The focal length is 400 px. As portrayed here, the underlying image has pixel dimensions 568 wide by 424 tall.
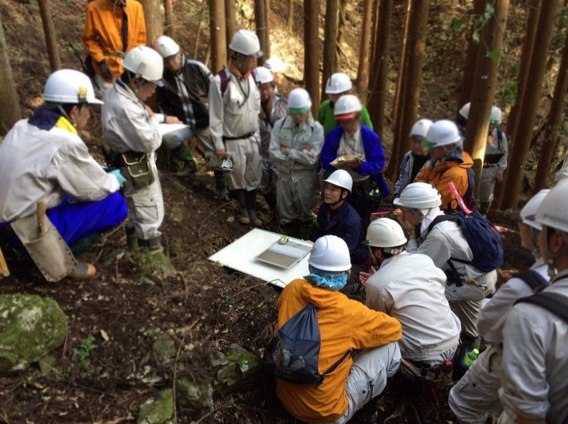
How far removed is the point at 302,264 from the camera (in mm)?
4745

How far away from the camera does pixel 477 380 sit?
279 cm

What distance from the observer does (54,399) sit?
253 cm

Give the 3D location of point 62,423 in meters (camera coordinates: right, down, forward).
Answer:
(-1.30, 1.25, 2.38)

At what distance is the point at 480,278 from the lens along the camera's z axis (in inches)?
158

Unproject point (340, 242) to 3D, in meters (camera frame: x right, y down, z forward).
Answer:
(0.44, 0.24, 3.18)

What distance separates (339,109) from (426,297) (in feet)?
9.03

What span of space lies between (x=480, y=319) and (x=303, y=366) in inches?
49.2

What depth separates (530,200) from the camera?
2460 millimetres

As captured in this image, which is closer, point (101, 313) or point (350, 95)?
point (101, 313)

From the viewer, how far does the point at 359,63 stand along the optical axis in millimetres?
13655

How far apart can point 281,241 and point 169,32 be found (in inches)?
400

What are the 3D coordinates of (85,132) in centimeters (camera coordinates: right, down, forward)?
(-400, -161, 811)

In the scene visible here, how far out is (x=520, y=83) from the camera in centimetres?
961

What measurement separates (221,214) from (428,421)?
347cm

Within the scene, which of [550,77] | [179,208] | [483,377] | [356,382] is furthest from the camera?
[550,77]

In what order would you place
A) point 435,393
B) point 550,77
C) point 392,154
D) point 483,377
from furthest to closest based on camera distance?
point 550,77 → point 392,154 → point 435,393 → point 483,377

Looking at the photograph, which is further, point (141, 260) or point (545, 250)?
point (141, 260)

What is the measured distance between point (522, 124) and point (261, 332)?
7723 millimetres

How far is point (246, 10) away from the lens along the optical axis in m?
15.2

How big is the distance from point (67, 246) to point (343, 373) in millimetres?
2336

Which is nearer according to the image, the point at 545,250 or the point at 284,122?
the point at 545,250

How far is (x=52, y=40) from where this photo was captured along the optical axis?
7.33 m
